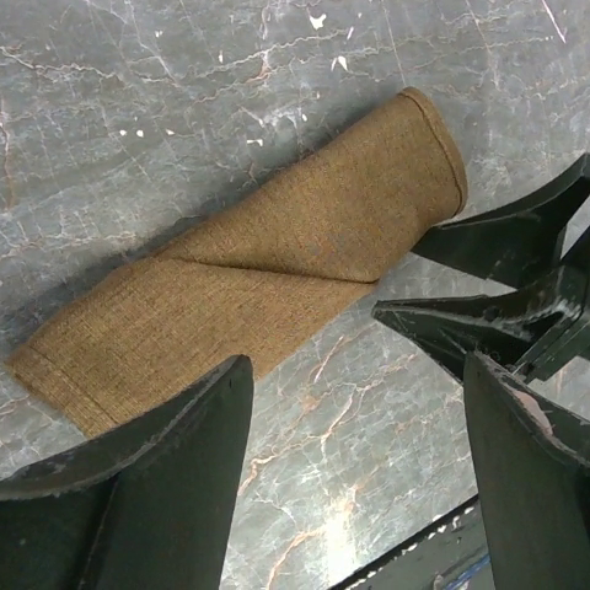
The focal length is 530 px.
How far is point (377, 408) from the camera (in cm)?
35.9
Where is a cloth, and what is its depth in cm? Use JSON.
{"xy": [251, 282], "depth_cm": 25.1}
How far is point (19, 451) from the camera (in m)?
0.223
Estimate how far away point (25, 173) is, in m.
0.210
